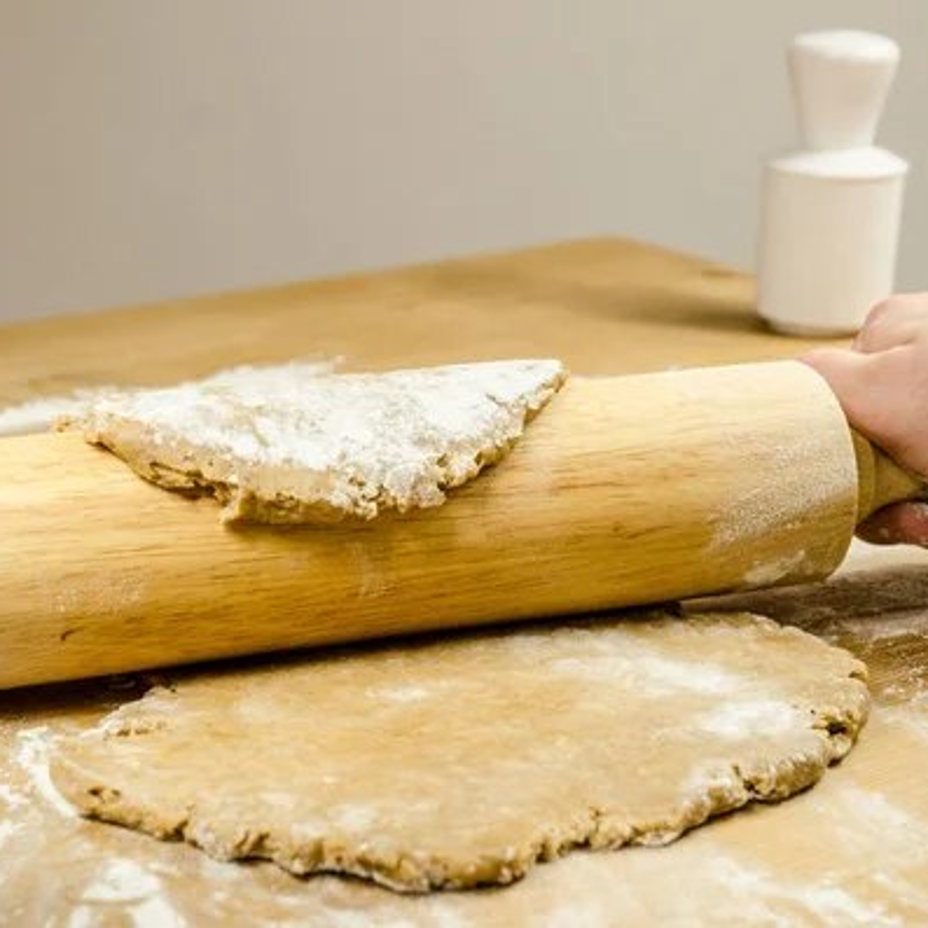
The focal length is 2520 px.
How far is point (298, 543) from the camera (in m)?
0.673
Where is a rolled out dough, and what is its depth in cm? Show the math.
Location: (473, 746)
Edges: (59, 781), (866, 704)
Apparent span = sqrt((866 - 59)^2 + (781 - 704)^2) = 811 px
Physical span: about 20.3 cm
Distance = focal length * physical span / apparent span = 2520 * 20.3 / 811 = 63.1 cm
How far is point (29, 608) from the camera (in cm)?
65.5
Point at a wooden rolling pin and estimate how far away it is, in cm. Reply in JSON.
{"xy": [291, 587], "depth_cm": 67.1}
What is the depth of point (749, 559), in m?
0.710
